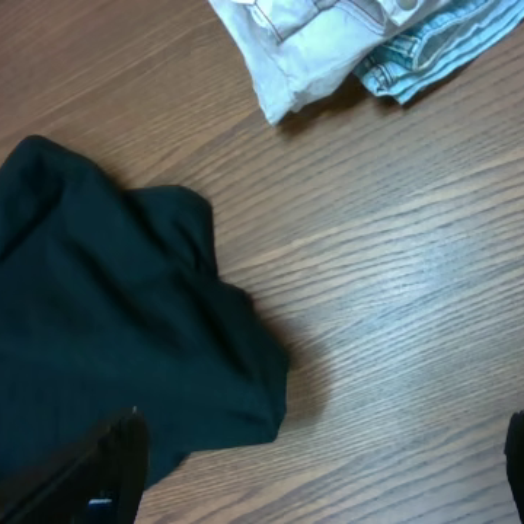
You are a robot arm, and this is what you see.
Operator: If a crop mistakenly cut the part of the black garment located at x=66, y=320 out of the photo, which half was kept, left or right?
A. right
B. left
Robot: A. right
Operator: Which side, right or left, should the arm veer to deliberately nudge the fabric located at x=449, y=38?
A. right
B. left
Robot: A. right
